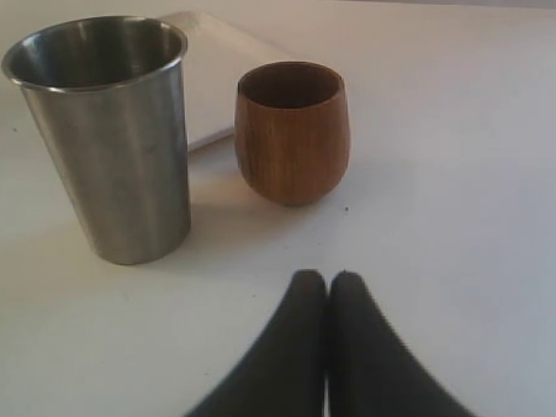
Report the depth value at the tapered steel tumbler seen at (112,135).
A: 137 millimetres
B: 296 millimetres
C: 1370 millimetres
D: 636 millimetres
B

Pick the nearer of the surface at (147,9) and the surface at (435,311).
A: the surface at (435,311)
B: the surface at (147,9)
A

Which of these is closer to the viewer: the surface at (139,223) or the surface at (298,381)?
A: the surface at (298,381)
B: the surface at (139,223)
A

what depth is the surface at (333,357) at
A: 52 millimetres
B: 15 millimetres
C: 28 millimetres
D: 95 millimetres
D

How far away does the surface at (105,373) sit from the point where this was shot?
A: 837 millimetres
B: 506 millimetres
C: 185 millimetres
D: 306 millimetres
D

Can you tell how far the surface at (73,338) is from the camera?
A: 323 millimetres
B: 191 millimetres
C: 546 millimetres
A

